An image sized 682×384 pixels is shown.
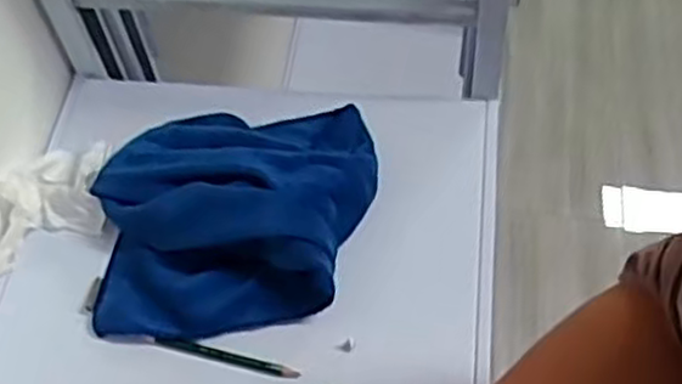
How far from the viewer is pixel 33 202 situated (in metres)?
0.740

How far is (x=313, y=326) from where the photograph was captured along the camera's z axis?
0.680 meters

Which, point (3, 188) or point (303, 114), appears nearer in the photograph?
point (3, 188)

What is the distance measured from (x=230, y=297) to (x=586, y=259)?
156.0cm

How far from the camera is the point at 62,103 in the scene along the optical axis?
0.853m

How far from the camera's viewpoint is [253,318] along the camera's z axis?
69.0 cm

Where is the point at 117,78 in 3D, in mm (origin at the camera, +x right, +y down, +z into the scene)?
(-228, -116, 884)

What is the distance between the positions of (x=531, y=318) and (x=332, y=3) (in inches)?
61.86

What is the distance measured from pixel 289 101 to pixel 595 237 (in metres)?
1.368

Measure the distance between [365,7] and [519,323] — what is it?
1552mm

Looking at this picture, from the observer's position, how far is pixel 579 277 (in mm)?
2100

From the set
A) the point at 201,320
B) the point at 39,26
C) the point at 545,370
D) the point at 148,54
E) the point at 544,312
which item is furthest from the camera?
the point at 544,312

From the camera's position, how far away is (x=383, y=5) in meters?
0.748

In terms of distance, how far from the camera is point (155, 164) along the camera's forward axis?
721 mm

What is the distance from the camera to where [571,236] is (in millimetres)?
2016

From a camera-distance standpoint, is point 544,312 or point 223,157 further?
point 544,312

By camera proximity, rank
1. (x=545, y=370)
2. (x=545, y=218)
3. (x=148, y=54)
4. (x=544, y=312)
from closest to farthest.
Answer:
1. (x=545, y=370)
2. (x=148, y=54)
3. (x=545, y=218)
4. (x=544, y=312)

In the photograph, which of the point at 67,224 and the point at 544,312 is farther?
the point at 544,312

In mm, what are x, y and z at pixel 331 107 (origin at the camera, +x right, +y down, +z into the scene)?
(-9, -79, 810)

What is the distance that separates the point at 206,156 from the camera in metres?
0.718

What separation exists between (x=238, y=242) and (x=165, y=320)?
0.083m

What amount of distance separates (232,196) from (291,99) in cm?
17.0

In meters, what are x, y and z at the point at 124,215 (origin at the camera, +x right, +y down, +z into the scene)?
(-0.178, 0.019, 0.715)
